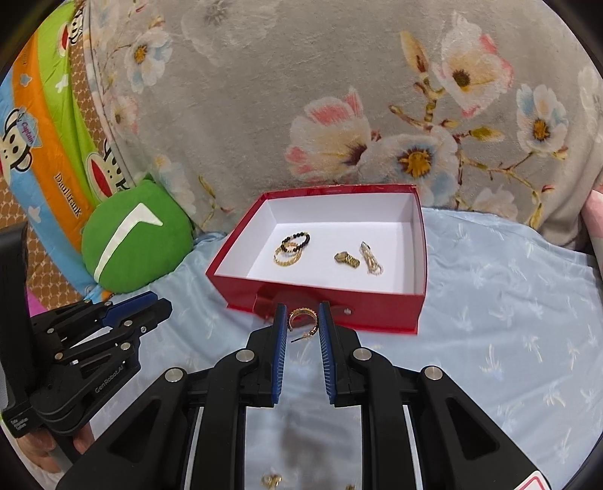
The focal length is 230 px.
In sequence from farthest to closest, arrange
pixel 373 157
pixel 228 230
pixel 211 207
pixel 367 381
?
pixel 228 230
pixel 211 207
pixel 373 157
pixel 367 381

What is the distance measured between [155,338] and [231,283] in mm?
206

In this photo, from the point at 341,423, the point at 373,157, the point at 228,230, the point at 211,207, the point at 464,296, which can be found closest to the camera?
the point at 341,423

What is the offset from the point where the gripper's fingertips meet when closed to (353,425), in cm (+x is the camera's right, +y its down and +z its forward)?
(5.4, 15.1, 7.2)

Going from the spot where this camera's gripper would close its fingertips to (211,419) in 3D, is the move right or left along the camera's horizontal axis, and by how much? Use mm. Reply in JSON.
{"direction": "left", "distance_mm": 26}

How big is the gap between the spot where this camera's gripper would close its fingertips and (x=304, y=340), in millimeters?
211

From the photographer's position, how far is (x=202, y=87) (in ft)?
1.15

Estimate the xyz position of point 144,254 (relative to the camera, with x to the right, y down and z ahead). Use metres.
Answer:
(-0.412, 0.002, 0.509)

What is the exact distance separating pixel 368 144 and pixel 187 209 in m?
0.49

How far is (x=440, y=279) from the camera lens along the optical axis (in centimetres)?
34.7

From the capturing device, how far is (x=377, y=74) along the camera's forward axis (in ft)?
0.95

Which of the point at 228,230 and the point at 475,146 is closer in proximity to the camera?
the point at 475,146

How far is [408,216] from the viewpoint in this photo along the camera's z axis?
1.422 ft

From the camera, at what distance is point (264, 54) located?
0.963 feet

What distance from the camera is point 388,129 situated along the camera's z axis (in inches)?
14.17

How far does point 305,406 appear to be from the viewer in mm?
232

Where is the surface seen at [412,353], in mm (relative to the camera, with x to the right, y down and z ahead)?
(144, 132, 263)

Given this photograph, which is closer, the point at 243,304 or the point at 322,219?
the point at 243,304

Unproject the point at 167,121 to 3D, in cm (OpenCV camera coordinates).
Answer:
(-31.1, -30.3, 40.8)

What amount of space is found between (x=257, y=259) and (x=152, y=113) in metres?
0.44

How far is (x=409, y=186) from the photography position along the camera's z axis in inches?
15.29

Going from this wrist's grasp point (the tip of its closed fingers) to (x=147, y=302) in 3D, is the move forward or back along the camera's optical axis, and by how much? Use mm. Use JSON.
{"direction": "forward", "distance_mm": 36}

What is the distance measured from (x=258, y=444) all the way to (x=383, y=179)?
19.35 inches

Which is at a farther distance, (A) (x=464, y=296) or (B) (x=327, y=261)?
(B) (x=327, y=261)

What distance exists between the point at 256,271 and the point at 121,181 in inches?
21.12

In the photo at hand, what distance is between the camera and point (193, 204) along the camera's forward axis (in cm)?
57.2
